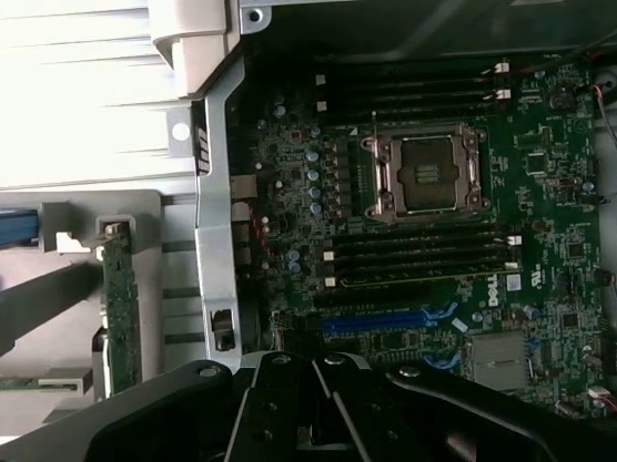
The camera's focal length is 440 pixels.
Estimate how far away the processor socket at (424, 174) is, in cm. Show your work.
Actual size ~ 8.4 cm
Endpoints: (375, 177), (478, 171)
Size in pixels = sqrt((478 - 375)**2 + (177 - 171)**2) = 103 px
Distance = focal length * actual size / size in pixels = 440 * 8.4 / 103 = 35.9 cm
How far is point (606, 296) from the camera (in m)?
0.361
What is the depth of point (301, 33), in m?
0.263
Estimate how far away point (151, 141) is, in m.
0.367
